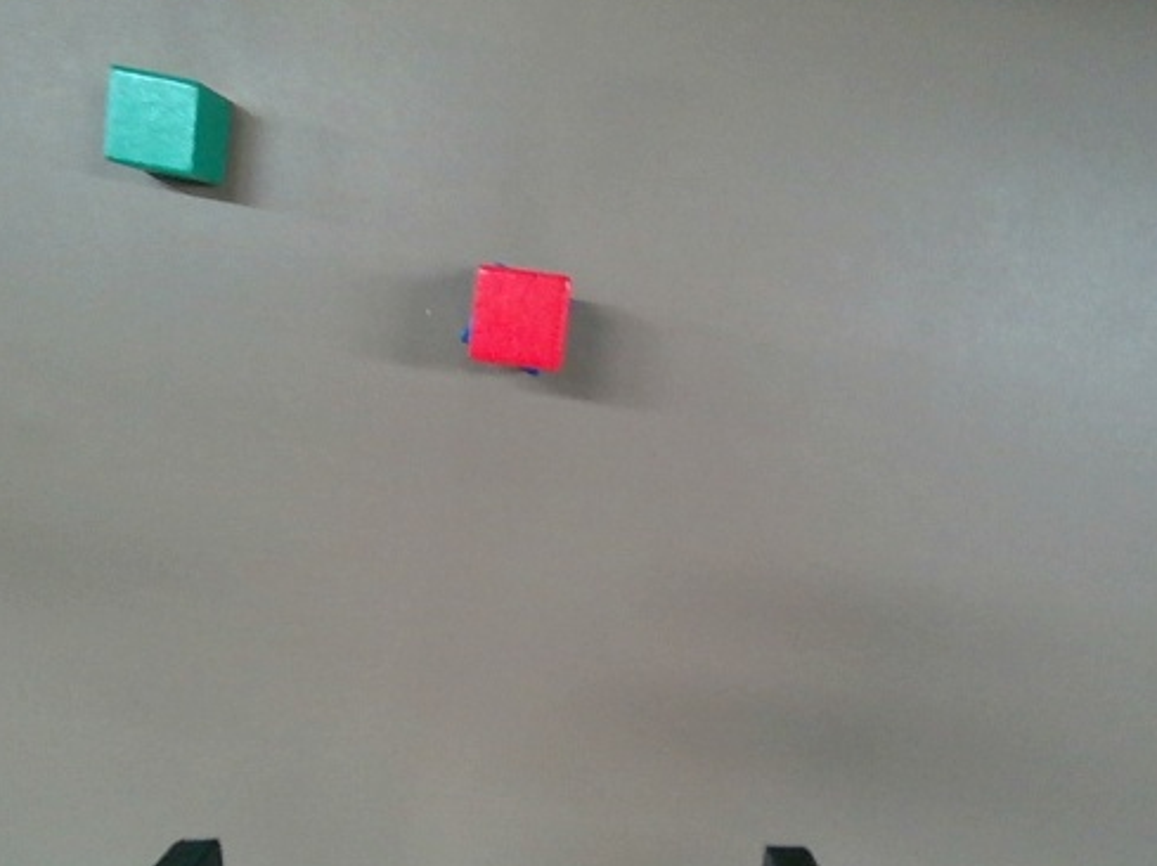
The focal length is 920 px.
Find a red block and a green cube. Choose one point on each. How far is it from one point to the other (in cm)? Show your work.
Red block: pixel (519, 325), depth ≈ 48.6 cm
Green cube: pixel (166, 124), depth ≈ 49.6 cm
Offset in the image plane ≈ 22.4 cm
Depth offset = 49.6 - 48.6 = 1.0 cm
Distance = √(offset in the image plane² + depth offset²) = √(22.4² + 1.0²) = 22.4 cm
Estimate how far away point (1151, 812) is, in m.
0.66
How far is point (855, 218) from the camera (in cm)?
56.0
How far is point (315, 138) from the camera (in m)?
0.55
